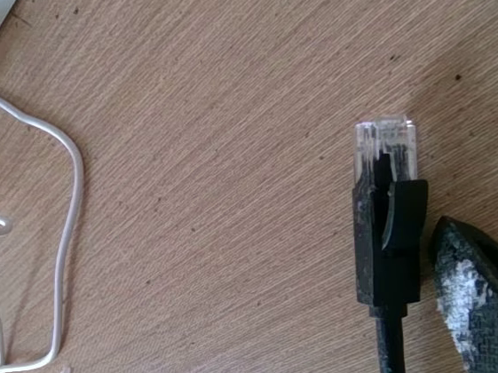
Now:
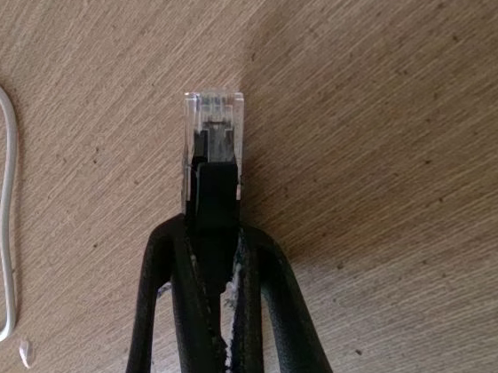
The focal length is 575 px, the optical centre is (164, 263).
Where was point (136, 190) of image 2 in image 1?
[192, 236]
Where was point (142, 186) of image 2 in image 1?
[198, 233]
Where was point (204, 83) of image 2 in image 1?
[262, 152]
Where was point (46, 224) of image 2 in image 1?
[102, 261]
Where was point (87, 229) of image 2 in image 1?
[142, 267]
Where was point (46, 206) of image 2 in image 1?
[104, 245]
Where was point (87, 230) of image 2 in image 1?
[142, 268]
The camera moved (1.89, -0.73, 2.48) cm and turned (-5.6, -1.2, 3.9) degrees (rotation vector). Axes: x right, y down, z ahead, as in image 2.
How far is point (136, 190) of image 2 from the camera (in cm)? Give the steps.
Match in image 1: (192, 236)
Lens distortion: small
Corrected for the turn = (192, 236) rotated by (5.6, 1.2, -3.9) degrees = (201, 177)
Disparity in x = 201 − 136 = 65 px
Pixels from centre = 201 − 164 = 37 px
Depth = (focal length × move right − pixels from centre × move ahead) ÷ disparity = (575 × 1.89 − 37 × 2.48) ÷ 65 = (1086.75 − 91.76) ÷ 65 = 994.99 ÷ 65 = 15.3 cm
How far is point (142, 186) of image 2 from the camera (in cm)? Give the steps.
Match in image 1: (198, 233)
Lens distortion: small
Corrected for the turn = (198, 233) rotated by (5.6, 1.2, -3.9) degrees = (206, 173)
Disparity in x = 206 − 142 = 64 px
Pixels from centre = 206 − 164 = 42 px
Depth = (focal length × move right − pixels from centre × move ahead) ÷ disparity = (575 × 1.89 − 42 × 2.48) ÷ 64 = (1086.75 − 104.16) ÷ 64 = 982.59 ÷ 64 = 15.4 cm
